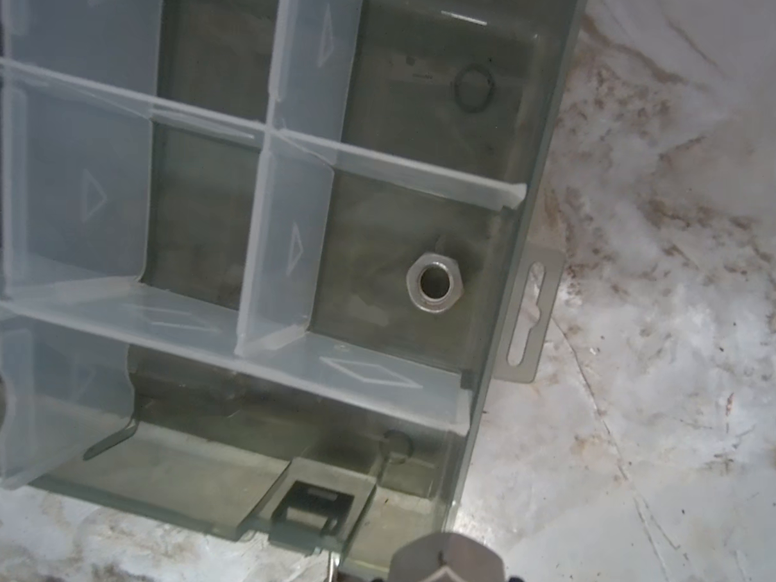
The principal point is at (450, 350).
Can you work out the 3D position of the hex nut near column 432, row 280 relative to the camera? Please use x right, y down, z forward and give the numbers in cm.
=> (-0.6, -2.9, 17.8)
